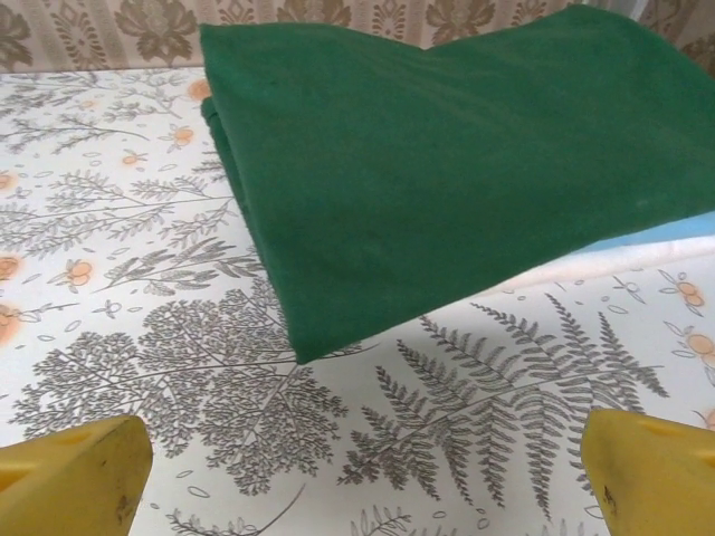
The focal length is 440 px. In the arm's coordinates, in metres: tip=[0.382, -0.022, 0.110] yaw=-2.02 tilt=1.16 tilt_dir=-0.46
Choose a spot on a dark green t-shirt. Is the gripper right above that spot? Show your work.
Dark green t-shirt: pixel (448, 156)
Spot straight below the gripper: (358, 526)
Error right in the image ≈ 0.046 m
Error up in the image ≈ 0.153 m
Image right, in the arm's axes = (cos(yaw), sin(yaw)) = (cos(-2.02), sin(-2.02)) = (-0.434, -0.901)
Image up, in the arm's axes = (-sin(yaw), cos(yaw)) = (0.901, -0.434)
Move = error right · image right + error up · image up = 0.046 · (-0.434, -0.901) + 0.153 · (0.901, -0.434) = (0.118, -0.108) m
Goal = tip + move = (0.382, -0.022) + (0.118, -0.108) = (0.500, -0.130) m
Length of the move = √(0.118² + (-0.108)²) = 0.160 m
Lined up (within 0.02 m)? 0.160 ≥ 0.02, so no
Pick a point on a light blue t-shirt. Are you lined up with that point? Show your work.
Light blue t-shirt: pixel (684, 231)
Spot straight below the gripper: (358, 526)
Error right in the image ≈ 0.180 m
Error up in the image ≈ 0.135 m
Image right, in the arm's axes = (cos(yaw), sin(yaw)) = (cos(-2.02), sin(-2.02)) = (-0.434, -0.901)
Image up, in the arm's axes = (-sin(yaw), cos(yaw)) = (0.901, -0.434)
Move = error right · image right + error up · image up = 0.180 · (-0.434, -0.901) + 0.135 · (0.901, -0.434) = (0.044, -0.221) m
Goal = tip + move = (0.382, -0.022) + (0.044, -0.221) = (0.426, -0.243) m
Length of the move = √(0.044² + (-0.221)²) = 0.225 m
Lined up (within 0.02 m)? 0.225 ≥ 0.02, so no
